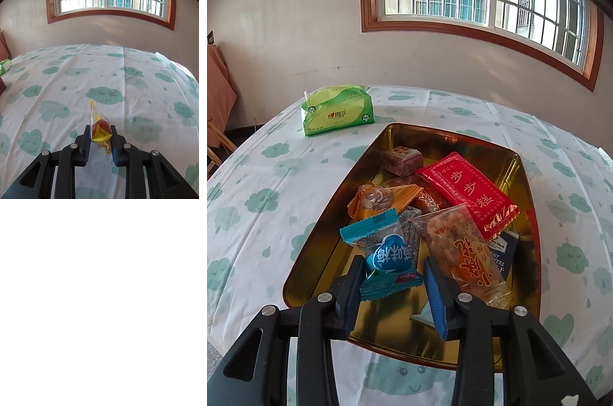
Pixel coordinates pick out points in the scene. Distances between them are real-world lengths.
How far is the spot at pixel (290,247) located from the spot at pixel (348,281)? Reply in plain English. About 0.131m apart.
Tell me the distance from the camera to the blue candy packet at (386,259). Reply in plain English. Maybe 0.103m.
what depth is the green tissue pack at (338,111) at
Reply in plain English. 0.295m.
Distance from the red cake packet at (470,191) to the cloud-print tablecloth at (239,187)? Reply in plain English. roughly 0.338m
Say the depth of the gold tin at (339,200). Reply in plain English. It's 0.160m away.
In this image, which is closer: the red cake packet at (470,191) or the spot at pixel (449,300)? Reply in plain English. The spot at pixel (449,300) sits closer.
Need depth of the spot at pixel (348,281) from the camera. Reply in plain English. It's 0.082m away.
